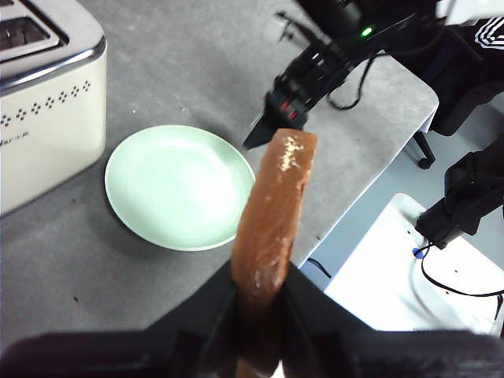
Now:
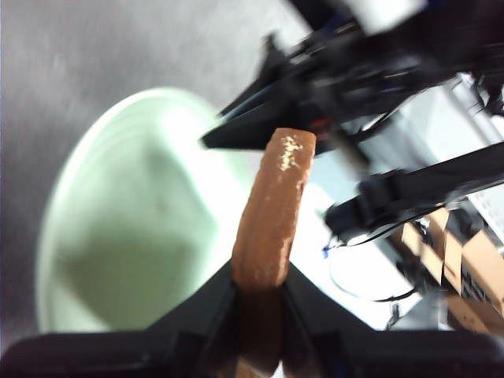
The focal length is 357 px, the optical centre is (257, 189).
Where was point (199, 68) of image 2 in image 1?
hidden
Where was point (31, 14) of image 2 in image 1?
[168, 87]
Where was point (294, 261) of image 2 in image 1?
[380, 258]
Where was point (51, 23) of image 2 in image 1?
[180, 90]
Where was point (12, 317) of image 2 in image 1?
[148, 267]
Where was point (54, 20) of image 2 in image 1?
[182, 89]
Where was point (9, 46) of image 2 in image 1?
[154, 107]
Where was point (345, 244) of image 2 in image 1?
[443, 249]
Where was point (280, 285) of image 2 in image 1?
on the gripper
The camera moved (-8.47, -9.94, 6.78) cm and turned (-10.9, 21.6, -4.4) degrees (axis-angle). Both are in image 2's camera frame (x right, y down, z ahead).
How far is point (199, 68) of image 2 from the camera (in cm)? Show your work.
Match in image 1: hidden, so can't triangulate
Estimated depth ~ 54.0 cm
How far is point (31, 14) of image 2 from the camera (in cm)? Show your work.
Match in image 1: (168, 87)
Lens distortion: small
Corrected for the turn = (168, 87) rotated by (10.9, -21.6, 4.4) degrees = (-2, -37)
Shift in y = -37 - 14 = -51 px
Pixels from centre = -37 - 189 = -226 px
Depth = (focal length * move down - pixels from centre * move ahead) / shift = (357 * (-9.94) - (-226) * 6.78) / (-51) = (-3548.58 - (-1532.28)) / (-51) = -2016.3 / (-51) = 39.5 cm
